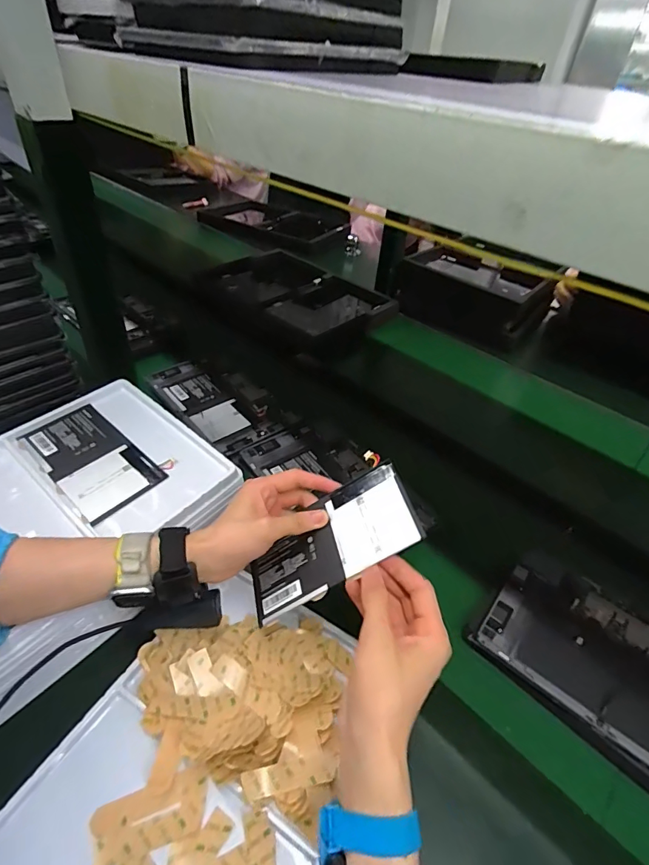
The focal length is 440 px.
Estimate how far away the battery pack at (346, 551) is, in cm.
41.0
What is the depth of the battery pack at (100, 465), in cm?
51.8
